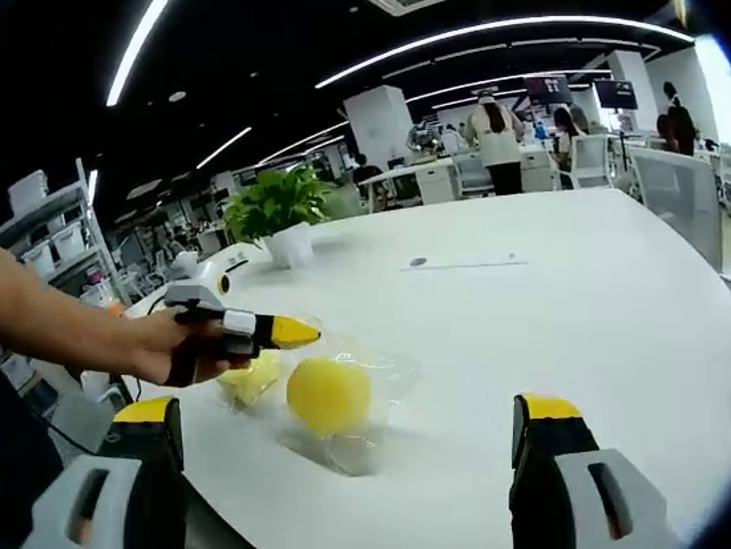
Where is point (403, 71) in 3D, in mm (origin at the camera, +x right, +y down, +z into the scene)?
(812, -3990, 4408)

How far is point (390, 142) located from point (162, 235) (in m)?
5.238

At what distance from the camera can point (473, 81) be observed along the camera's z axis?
494.4 centimetres

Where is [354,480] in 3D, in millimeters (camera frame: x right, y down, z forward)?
(-7, 197, 215)

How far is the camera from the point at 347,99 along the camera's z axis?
5.218 metres

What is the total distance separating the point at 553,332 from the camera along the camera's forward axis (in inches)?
12.00

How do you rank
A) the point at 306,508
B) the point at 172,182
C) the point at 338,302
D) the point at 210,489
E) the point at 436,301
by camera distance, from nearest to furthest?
the point at 306,508
the point at 210,489
the point at 436,301
the point at 338,302
the point at 172,182

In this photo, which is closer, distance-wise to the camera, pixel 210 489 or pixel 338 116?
pixel 210 489

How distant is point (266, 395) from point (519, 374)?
1.111 feet

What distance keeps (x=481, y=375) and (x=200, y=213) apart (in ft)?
21.147

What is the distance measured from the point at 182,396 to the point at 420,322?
0.443 m

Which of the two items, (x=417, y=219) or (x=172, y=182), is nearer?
(x=417, y=219)

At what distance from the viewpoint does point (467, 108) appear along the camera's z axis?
5.588 metres

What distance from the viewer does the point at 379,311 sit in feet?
1.621

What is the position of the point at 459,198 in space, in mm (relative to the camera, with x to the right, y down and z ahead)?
(1128, -904, 3140)

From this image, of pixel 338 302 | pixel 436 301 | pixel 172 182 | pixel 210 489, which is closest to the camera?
pixel 210 489

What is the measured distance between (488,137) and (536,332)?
2.489 meters

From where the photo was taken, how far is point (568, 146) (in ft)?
6.161

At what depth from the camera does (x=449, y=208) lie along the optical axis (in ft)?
3.318

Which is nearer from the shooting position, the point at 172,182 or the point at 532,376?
the point at 532,376

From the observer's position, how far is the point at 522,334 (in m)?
0.327

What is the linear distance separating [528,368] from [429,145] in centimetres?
439.0

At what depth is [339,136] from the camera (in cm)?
559.1
